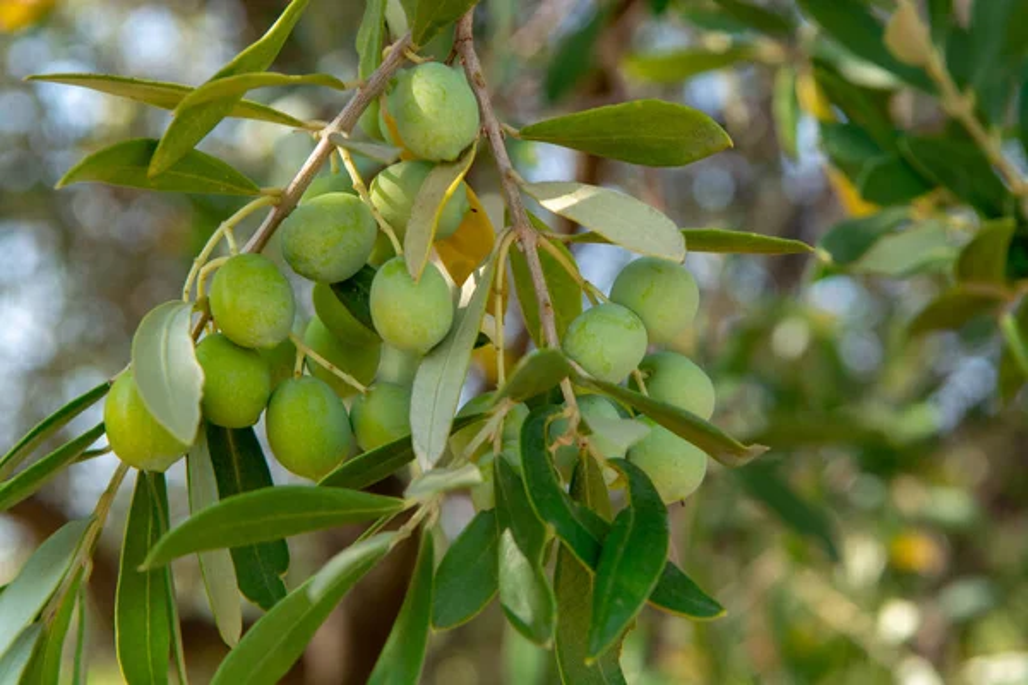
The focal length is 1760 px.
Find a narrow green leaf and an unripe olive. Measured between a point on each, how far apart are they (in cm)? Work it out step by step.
Narrow green leaf: pixel (161, 95), depth ~ 38.8 cm
Unripe olive: pixel (307, 427), depth ~ 39.7 cm
Offset across the image ~ 8.0 cm
Depth offset = 39.7 - 38.8 = 0.9 cm
Straight-line distance = sqrt(offset across the image**2 + depth offset**2) = sqrt(8.0**2 + 0.9**2) = 8.1 cm
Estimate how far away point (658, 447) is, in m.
0.385
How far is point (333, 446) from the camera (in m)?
0.402
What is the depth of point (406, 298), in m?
0.377
